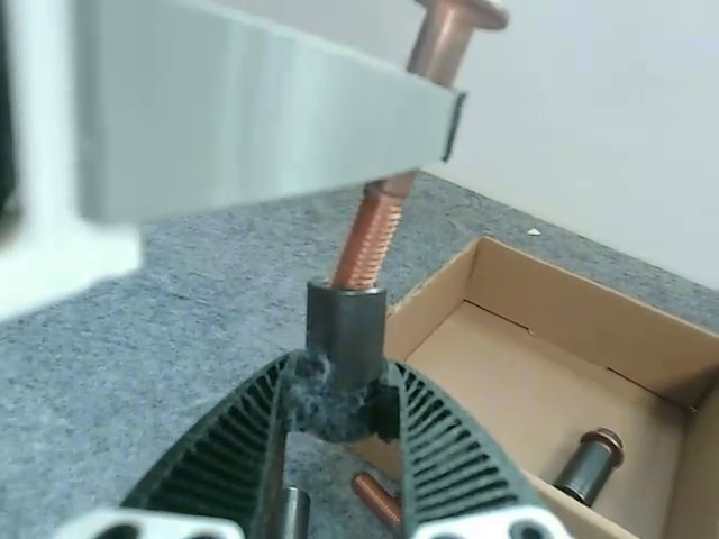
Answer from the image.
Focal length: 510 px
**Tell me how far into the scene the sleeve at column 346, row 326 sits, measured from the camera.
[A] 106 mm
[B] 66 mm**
[A]

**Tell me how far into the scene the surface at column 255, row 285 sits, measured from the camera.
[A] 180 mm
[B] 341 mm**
[B]

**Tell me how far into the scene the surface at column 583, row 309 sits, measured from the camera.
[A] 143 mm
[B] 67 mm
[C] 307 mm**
[C]

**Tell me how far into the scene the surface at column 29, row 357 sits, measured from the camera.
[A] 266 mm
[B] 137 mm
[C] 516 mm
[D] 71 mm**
[A]

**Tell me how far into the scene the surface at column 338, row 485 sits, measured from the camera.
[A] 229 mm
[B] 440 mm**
[A]

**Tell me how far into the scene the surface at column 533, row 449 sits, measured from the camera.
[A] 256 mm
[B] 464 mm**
[A]

